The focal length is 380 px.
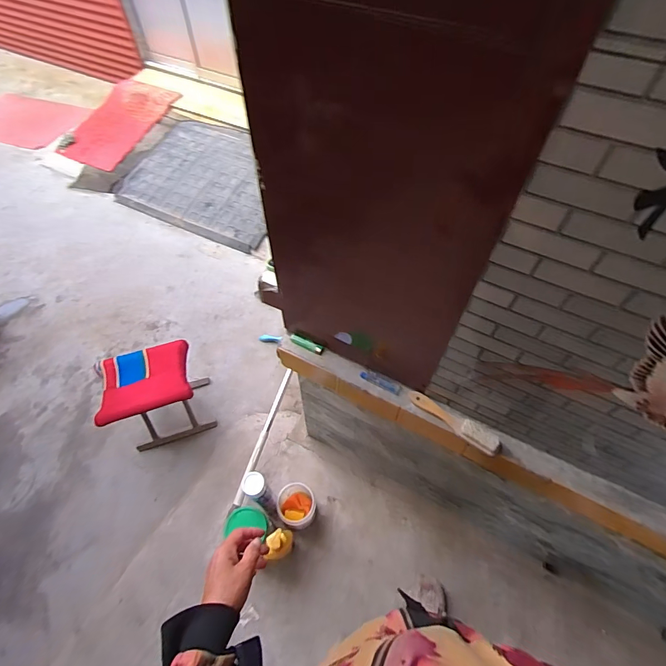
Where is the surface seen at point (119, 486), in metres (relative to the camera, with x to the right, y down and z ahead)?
(-0.775, 0.557, 1.363)

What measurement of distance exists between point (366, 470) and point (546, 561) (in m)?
0.638

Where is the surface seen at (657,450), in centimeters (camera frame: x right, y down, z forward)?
(48.1, 17.4, 55.7)

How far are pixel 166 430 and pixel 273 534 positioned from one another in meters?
0.686

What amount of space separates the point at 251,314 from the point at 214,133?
1533mm

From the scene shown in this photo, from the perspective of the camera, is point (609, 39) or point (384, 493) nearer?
point (609, 39)

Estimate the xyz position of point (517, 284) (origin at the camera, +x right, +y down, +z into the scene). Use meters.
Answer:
(0.227, -0.060, 0.464)

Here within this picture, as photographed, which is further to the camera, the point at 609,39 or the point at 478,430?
the point at 478,430

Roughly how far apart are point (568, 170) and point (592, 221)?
0.196ft

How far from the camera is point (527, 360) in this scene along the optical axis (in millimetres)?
552

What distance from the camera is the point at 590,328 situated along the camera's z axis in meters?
0.457

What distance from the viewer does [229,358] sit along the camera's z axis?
1.690 metres

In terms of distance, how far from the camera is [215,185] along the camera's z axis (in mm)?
2194

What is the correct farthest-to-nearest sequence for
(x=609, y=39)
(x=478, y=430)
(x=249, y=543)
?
(x=478, y=430) → (x=249, y=543) → (x=609, y=39)

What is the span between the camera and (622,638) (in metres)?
1.133

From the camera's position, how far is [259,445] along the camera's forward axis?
4.385ft

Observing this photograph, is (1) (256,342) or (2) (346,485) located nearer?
(2) (346,485)

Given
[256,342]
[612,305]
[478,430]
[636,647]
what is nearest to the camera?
[612,305]

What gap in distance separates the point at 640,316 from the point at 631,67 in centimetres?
25.7

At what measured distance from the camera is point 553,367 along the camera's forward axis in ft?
1.774

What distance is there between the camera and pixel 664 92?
0.911 ft

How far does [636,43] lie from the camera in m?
0.266

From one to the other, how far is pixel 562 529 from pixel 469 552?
1.264 ft
